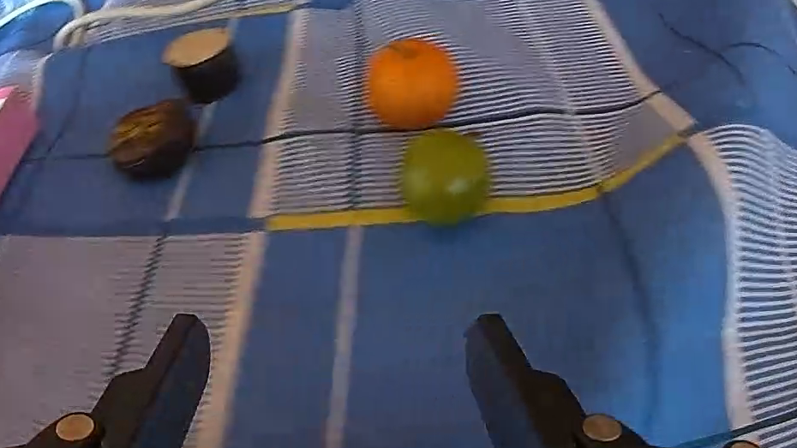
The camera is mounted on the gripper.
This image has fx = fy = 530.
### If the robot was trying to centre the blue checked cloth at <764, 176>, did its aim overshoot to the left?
yes

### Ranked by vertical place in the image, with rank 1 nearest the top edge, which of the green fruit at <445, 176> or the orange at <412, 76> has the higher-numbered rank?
the green fruit

